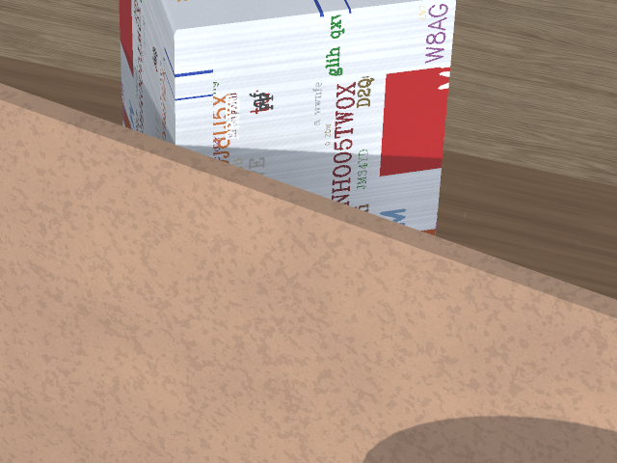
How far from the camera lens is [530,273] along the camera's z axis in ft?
1.59

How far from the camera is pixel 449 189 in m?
0.79

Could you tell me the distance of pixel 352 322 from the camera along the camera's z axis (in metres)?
0.52

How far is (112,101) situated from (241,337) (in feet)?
0.99

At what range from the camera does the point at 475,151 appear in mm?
2061

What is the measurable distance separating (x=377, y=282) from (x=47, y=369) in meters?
0.12

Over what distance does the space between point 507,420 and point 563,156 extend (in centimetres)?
156.9

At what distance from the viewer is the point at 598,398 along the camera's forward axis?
490 millimetres

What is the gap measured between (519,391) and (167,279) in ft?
0.32

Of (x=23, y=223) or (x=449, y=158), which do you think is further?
(x=449, y=158)

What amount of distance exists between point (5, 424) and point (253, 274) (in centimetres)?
12.3

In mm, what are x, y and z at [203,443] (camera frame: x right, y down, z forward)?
(-29, 58, 570)

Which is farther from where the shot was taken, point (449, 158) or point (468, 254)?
point (449, 158)

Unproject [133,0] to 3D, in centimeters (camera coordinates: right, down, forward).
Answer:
(-4.6, -6.1, 55.4)

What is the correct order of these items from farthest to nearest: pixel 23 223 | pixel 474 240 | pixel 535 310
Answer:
pixel 474 240
pixel 23 223
pixel 535 310

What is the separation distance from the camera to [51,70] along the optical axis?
2.752 feet

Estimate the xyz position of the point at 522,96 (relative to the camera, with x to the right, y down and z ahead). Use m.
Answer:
(0.219, -0.138, 2.137)

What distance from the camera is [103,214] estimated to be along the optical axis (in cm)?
53.8

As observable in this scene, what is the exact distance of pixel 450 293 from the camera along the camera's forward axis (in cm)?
49.4

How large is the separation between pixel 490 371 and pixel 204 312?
0.266 ft

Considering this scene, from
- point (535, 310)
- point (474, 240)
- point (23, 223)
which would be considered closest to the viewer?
point (535, 310)

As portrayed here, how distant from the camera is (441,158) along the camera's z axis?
1.788 feet
